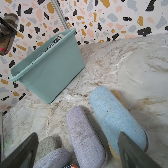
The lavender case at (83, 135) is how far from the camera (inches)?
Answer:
The camera is 8.5 inches from the lavender case at (83, 135).
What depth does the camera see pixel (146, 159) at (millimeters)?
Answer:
That's 65 millimeters.
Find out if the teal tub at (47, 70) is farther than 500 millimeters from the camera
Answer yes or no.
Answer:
no
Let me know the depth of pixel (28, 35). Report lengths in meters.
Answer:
Depth: 0.603 meters.
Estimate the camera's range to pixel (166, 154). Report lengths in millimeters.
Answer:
It's 173 millimeters away.
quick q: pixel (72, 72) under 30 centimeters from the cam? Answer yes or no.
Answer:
no
